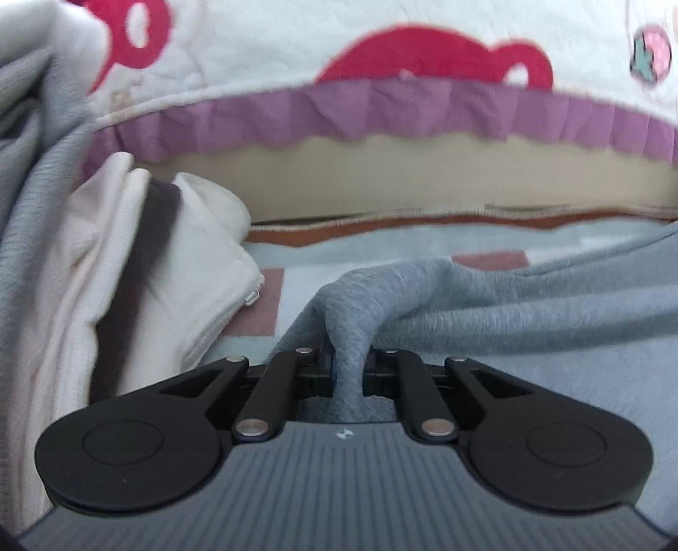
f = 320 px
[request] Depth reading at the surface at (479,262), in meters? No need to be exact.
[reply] Roughly 0.28 m from the viewpoint.
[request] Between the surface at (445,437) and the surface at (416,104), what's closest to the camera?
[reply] The closer one is the surface at (445,437).
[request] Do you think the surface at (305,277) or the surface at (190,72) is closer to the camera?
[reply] The surface at (190,72), it seems.
